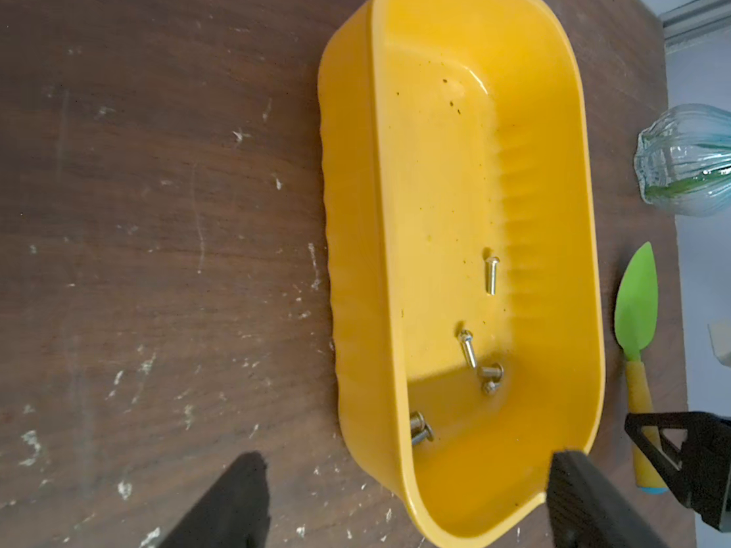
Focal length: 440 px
Input: lateral offset of the shallow yellow plastic storage box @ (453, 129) from the end effector's fingertips.
Output: 1.3 inches to the right
Input: The shallow yellow plastic storage box — how far ahead of the fingertips along the approach axis?
Output: About 8.8 inches
